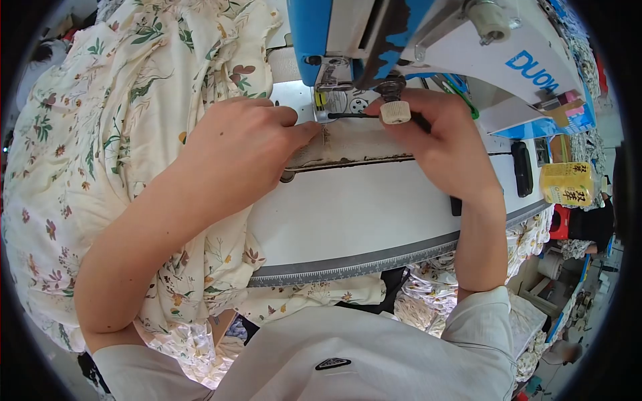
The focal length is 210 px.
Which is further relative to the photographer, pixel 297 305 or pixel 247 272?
pixel 297 305

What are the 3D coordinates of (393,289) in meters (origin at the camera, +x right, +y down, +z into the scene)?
(0.187, 0.227, 0.426)

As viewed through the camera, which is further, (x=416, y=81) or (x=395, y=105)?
(x=416, y=81)

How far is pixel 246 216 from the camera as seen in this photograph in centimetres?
21.0

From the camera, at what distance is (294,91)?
0.23m

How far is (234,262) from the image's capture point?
0.20 meters

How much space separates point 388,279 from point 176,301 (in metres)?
0.40

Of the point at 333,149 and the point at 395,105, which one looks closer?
the point at 395,105

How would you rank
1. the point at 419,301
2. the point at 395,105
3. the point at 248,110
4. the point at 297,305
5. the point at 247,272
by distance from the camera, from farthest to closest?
the point at 419,301
the point at 297,305
the point at 247,272
the point at 248,110
the point at 395,105

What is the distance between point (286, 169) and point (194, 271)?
157 mm

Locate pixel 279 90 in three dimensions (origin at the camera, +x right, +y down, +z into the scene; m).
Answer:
(-0.044, -0.130, 0.234)

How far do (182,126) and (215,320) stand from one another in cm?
75.3

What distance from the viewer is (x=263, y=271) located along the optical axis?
24.4 centimetres

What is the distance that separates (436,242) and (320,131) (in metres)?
0.22

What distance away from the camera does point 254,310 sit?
35.6 cm

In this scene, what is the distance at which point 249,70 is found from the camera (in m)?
0.23

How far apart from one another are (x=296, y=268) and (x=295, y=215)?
0.07 metres

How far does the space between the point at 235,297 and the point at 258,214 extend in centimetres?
11.8

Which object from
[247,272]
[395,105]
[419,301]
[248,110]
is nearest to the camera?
[395,105]

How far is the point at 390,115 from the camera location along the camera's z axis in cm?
11.7

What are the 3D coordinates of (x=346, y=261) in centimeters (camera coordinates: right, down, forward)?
(4.1, 8.4, 24.7)

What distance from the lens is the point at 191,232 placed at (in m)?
0.14

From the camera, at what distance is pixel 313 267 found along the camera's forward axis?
0.25 m
